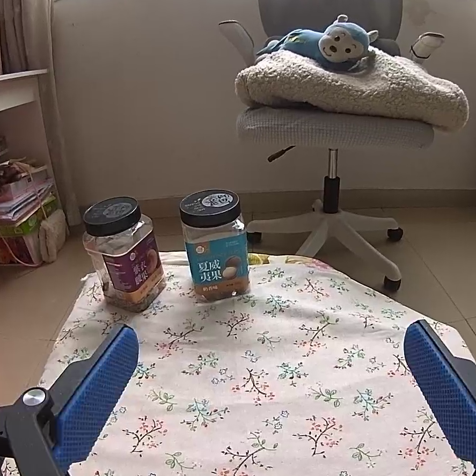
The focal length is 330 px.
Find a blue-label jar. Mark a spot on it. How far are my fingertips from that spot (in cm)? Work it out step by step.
Where the fingertips would meet: pixel (270, 321), depth ≈ 13.1 cm
Blue-label jar: pixel (213, 227), depth ≈ 46.9 cm
Forward = object depth − fingertip depth = 46.9 − 13.1 = 33.8 cm
Right of the fingertips ≈ -8.2 cm
Down from the fingertips ≈ -4.6 cm
Straight-line distance = √(forward² + right² + down²) = √(33.8² + (-8.2)² + (-4.6)²) = 35.1 cm
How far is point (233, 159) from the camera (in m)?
1.339
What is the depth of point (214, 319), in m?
0.485
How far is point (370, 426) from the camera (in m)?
0.321
